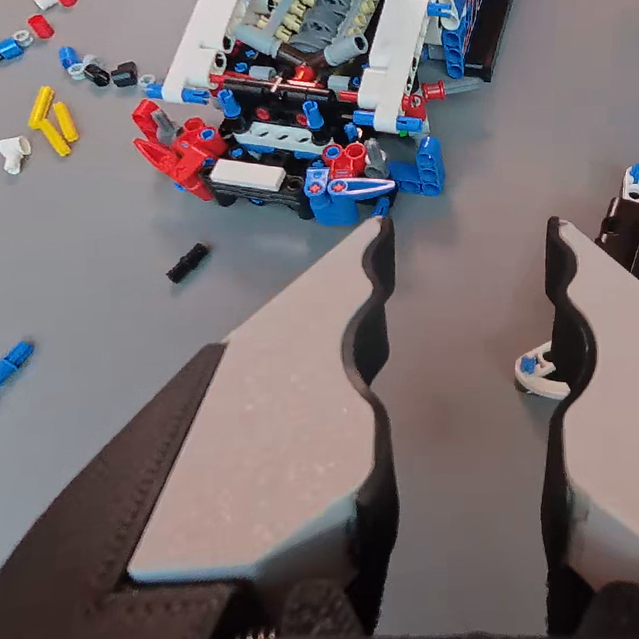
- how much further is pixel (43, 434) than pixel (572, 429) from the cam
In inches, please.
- around 5.6 inches
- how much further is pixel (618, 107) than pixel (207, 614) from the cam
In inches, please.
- around 5.8 inches
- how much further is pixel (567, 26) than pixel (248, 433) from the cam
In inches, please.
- around 6.2 inches
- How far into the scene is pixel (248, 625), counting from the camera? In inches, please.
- around 2.7 inches
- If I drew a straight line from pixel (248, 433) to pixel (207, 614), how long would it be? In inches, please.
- around 0.9 inches
